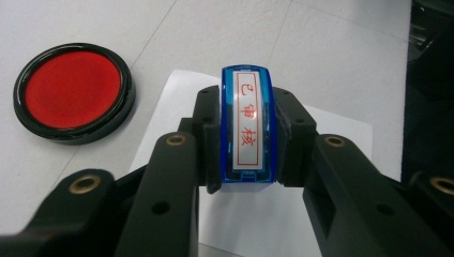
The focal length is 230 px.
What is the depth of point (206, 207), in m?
0.136
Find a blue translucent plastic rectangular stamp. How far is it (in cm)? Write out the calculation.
Pixel: (247, 119)
Endpoints: (248, 65), (248, 181)
Size in the image = 181 - 65 = 116 px
Real size ~ 5.1 cm
Distance from the camera = focal length * real size / size in the image = 230 * 5.1 / 116 = 10.1 cm
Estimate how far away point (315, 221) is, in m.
0.078
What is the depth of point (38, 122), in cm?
13.5
